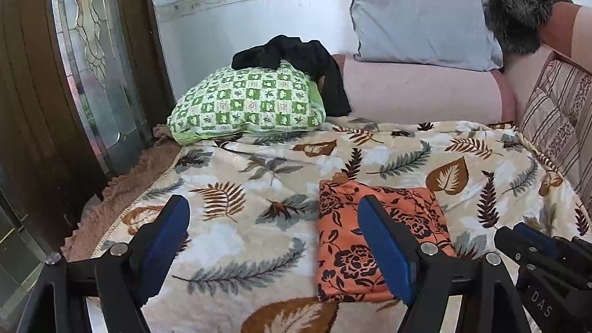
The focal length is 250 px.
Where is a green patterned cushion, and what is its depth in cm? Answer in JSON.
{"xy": [251, 99], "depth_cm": 77.5}
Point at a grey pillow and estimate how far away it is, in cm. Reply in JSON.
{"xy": [405, 18], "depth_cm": 77.7}
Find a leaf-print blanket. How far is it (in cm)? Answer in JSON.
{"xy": [237, 304], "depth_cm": 33.8}
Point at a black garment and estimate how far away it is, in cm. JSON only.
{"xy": [307, 57], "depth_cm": 86.4}
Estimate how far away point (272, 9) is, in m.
1.059
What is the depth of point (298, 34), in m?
1.079
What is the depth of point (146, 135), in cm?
122.6
